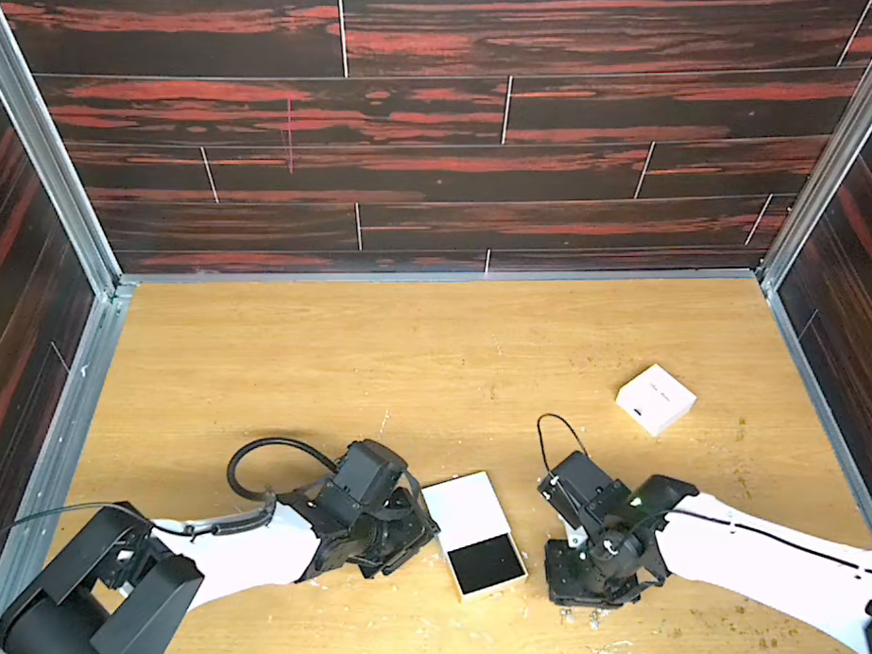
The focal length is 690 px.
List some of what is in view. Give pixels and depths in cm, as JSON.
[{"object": "small white jewelry box", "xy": [655, 401], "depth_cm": 103.0}]
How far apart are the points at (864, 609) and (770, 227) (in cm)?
86.9
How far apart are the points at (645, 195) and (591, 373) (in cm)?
29.8
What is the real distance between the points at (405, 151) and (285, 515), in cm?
60.0
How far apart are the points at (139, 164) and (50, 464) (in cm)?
47.5
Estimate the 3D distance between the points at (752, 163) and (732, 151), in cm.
5.5
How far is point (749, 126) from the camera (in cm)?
101.8
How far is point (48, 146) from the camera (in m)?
1.013
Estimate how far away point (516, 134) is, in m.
1.021
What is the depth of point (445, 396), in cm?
107.0
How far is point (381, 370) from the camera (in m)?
1.101
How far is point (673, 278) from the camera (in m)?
1.222
